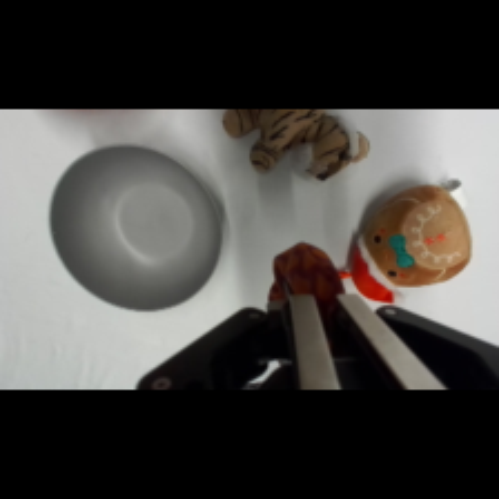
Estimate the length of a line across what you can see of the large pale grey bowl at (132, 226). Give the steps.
Real size ~ 17.7 cm
Edges: (73, 167), (197, 291)
Size in pixels = sqrt((197 - 73)**2 + (291 - 167)**2) = 175 px
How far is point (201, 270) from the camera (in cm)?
32.3
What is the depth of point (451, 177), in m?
0.316
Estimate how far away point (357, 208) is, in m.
0.329
